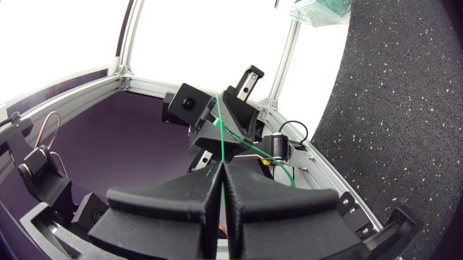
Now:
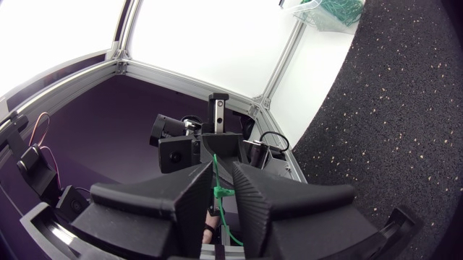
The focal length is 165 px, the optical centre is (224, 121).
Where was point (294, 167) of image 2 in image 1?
[317, 156]
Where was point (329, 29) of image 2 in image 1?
[324, 23]
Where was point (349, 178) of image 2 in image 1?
[373, 149]
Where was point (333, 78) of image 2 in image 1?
[338, 65]
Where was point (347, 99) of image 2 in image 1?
[355, 80]
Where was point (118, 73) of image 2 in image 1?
[121, 89]
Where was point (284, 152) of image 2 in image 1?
[304, 142]
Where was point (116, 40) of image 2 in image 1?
[117, 56]
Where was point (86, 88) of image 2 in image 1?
[90, 104]
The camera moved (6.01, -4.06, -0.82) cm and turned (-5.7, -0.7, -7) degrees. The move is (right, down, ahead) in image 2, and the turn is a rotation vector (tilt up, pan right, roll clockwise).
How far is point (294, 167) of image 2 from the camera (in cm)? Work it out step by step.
Same point in image 1: (317, 156)
Lens distortion: too large to triangulate
Depth ≈ 41.0 cm
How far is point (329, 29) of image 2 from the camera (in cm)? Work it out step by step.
Same point in image 1: (324, 23)
Lens distortion: too large to triangulate
Depth ≈ 40.3 cm
